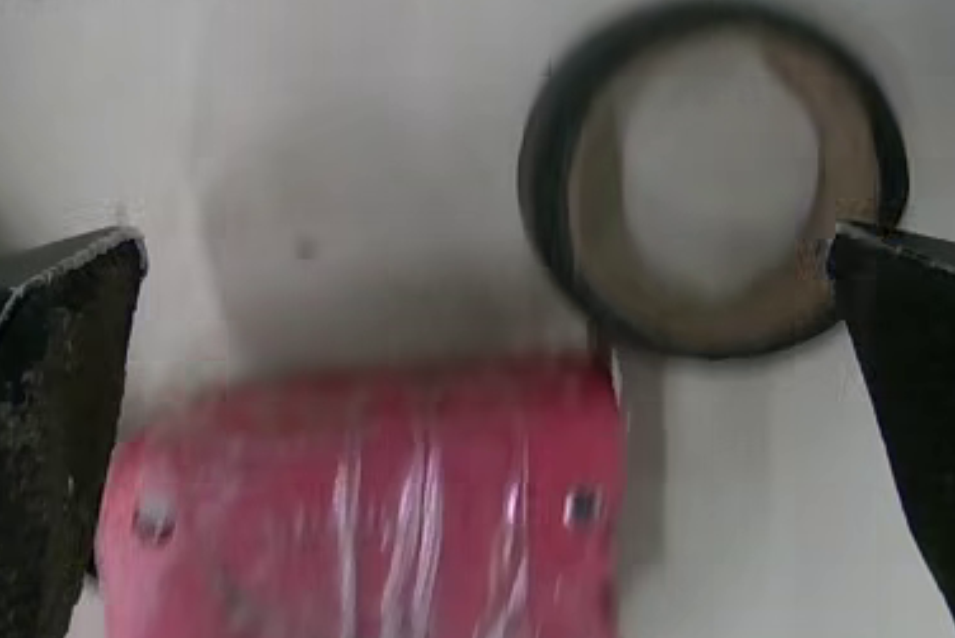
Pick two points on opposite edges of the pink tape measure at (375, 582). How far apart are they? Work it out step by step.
True size ~ 5.5 cm
Edges: (100, 582), (610, 582)
Apparent size = 610 - 100 = 510 px
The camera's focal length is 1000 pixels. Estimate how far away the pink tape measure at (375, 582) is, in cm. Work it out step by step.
Distance from the camera = focal length * true size / apparent size = 1000 * 5.5 / 510 = 10.8 cm
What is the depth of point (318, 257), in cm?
11.3
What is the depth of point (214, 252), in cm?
11.2
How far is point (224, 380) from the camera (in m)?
0.115
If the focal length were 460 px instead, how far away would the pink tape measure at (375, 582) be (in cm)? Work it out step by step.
Distance from the camera = focal length * true size / apparent size = 460 * 5.5 / 510 = 5.0 cm
